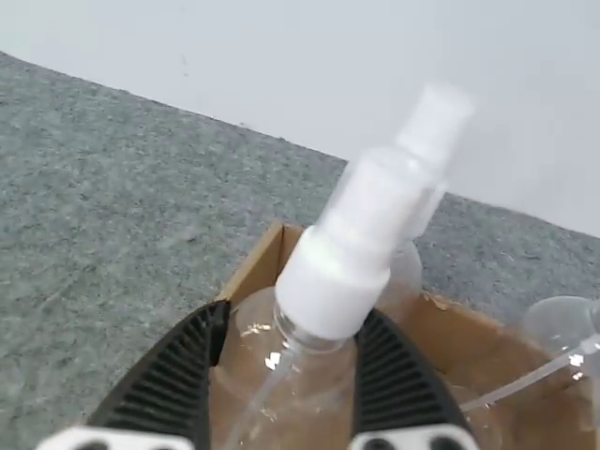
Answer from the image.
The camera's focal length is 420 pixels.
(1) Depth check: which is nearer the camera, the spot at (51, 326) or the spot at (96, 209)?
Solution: the spot at (51, 326)
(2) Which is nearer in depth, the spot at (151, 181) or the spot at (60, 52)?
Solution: the spot at (151, 181)
